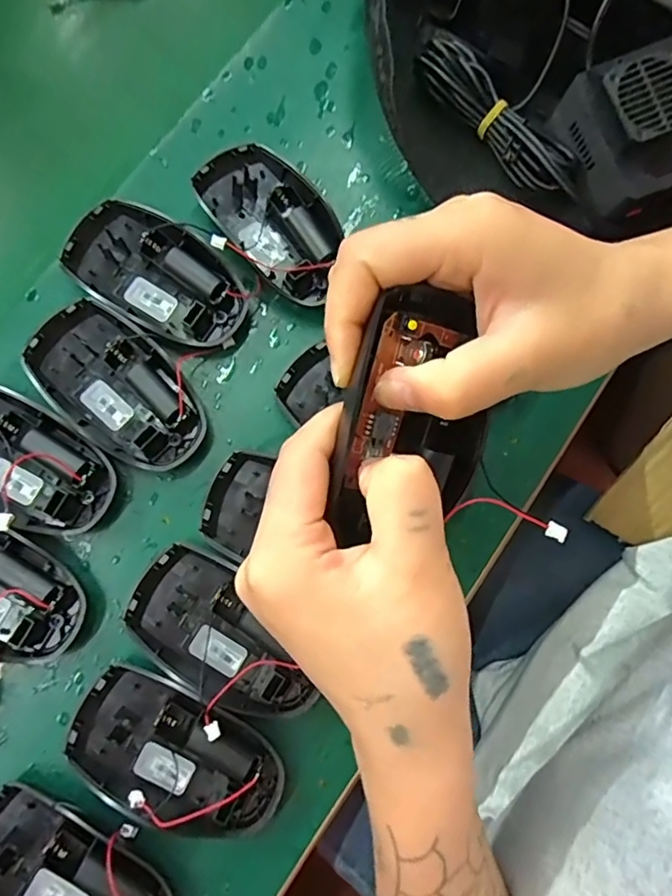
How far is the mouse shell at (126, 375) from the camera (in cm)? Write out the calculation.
Opposite edges: (48, 320), (193, 455)
Real size ~ 10.7 cm
Size in the image = sqrt((193 - 48)**2 + (455 - 320)**2) = 198 px
Focal length ~ 550 px
Distance from the camera = focal length * real size / size in the image = 550 * 10.7 / 198 = 29.7 cm
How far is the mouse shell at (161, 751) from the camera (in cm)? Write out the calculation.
Opposite edges: (78, 712), (274, 815)
Real size ~ 10.7 cm
Size in the image = sqrt((274 - 78)**2 + (815 - 712)**2) = 221 px
Distance from the camera = focal length * real size / size in the image = 550 * 10.7 / 221 = 26.6 cm
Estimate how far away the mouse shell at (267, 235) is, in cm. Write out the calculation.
Opposite edges: (197, 171), (323, 303)
Real size ~ 10.4 cm
Size in the image = sqrt((323 - 197)**2 + (303 - 171)**2) = 182 px
Distance from the camera = focal length * real size / size in the image = 550 * 10.4 / 182 = 31.4 cm
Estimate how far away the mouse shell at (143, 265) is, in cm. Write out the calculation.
Opposite edges: (79, 221), (242, 326)
Real size ~ 10.8 cm
Size in the image = sqrt((242 - 79)**2 + (326 - 221)**2) = 194 px
Distance from the camera = focal length * real size / size in the image = 550 * 10.8 / 194 = 30.6 cm
